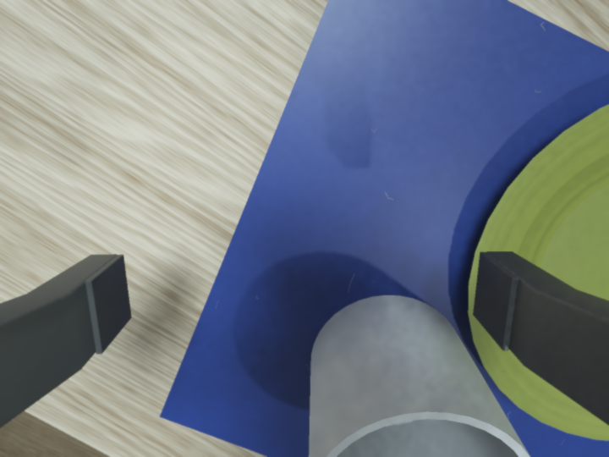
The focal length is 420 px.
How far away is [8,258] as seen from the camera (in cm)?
23.2

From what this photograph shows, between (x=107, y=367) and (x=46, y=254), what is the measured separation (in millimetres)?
75

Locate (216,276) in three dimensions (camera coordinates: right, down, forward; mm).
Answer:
(-48, 26, 231)

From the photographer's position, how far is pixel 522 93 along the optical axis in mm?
199

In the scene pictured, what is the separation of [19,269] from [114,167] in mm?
83

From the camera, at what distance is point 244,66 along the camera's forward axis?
0.199m

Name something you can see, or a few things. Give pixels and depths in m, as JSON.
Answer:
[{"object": "mug", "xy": [400, 382], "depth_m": 0.162}]

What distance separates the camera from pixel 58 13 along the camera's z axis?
19.5cm

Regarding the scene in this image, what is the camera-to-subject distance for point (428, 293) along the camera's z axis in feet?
0.757

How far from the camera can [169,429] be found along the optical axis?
0.263 meters

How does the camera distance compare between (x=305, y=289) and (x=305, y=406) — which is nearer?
(x=305, y=289)

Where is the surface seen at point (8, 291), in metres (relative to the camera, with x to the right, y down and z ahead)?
(-0.166, 0.035, 0.238)

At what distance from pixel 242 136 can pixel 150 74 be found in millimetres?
51

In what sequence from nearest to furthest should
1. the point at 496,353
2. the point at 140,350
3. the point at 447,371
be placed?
the point at 447,371
the point at 496,353
the point at 140,350

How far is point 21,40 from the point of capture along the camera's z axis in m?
0.199

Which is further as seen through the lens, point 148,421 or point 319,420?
point 148,421

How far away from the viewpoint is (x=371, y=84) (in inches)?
7.87

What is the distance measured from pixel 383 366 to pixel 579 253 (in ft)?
0.409
